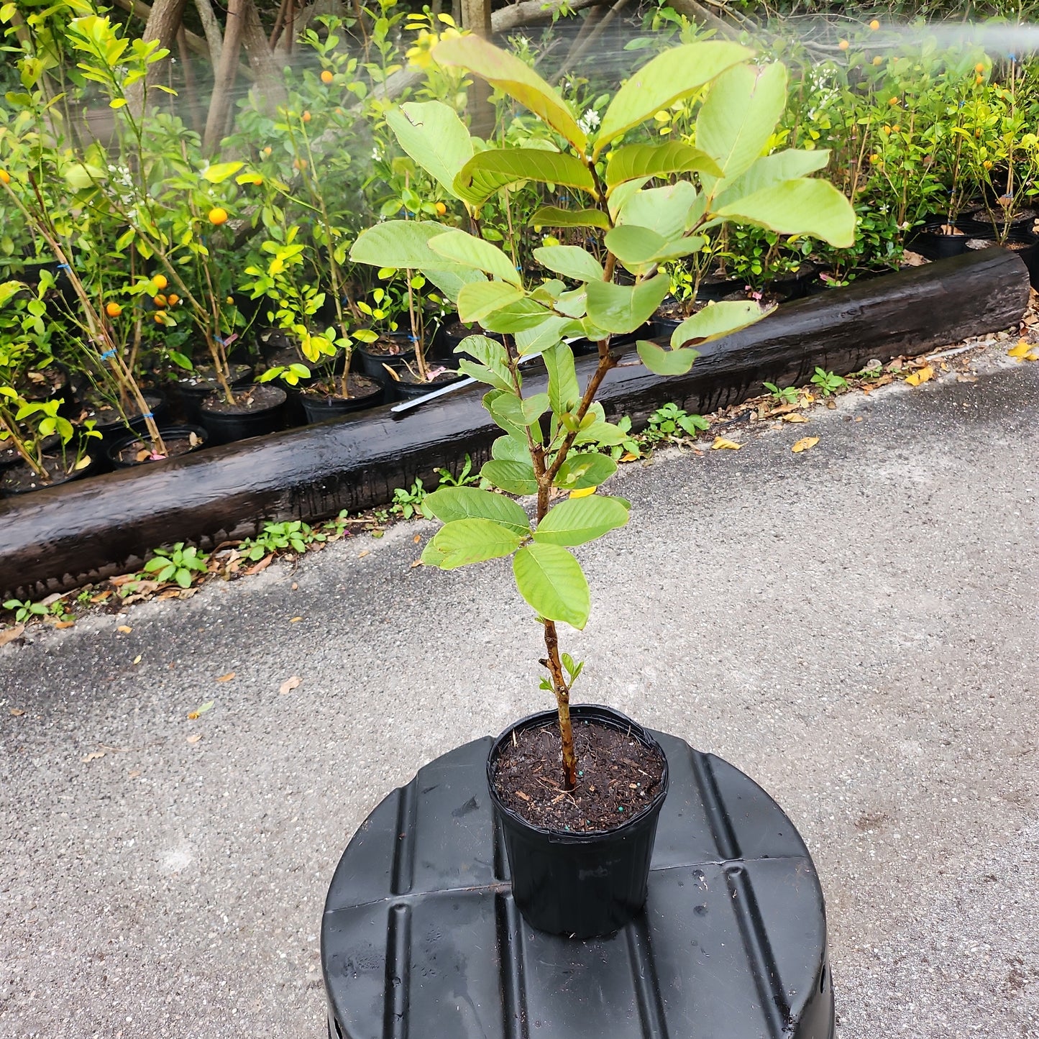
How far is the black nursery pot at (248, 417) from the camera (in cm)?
291.2
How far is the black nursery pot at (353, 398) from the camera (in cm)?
297.5
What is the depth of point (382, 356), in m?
3.168
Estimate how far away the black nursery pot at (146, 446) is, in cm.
288.1
